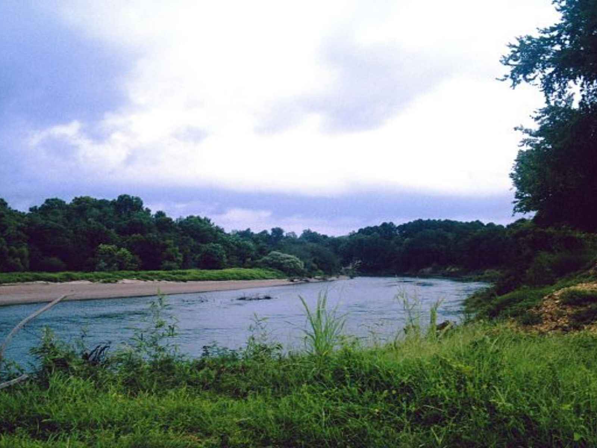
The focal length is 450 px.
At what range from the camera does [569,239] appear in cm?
1691

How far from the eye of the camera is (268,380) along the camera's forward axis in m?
5.04

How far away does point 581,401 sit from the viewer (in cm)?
347

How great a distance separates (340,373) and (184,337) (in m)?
8.47

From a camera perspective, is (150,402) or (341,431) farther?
(150,402)

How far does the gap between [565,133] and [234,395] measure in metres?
12.8

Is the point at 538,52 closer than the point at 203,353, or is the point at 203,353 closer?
the point at 203,353

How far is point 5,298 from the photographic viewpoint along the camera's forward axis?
24907 millimetres

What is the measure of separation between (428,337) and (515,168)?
88.1 feet

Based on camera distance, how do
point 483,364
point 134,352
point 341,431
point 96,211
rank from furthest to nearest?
point 96,211
point 134,352
point 483,364
point 341,431

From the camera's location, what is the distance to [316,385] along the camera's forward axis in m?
4.46

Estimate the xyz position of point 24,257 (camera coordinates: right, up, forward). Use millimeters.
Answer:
(-22523, -2757, 37620)

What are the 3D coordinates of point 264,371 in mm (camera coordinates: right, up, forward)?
(-402, -1762, 5387)

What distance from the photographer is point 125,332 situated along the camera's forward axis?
12918mm

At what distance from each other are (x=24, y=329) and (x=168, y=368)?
9945 mm

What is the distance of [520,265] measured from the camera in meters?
18.7

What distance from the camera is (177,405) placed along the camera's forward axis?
4223mm

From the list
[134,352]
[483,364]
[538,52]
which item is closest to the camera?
[483,364]

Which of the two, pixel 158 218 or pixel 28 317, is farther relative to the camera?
pixel 158 218

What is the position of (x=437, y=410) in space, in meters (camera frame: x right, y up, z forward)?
(1.14, -1.54, 3.67)

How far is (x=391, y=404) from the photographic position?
12.7 ft

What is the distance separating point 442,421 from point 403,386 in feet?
2.05

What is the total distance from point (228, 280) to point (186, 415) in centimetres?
5232
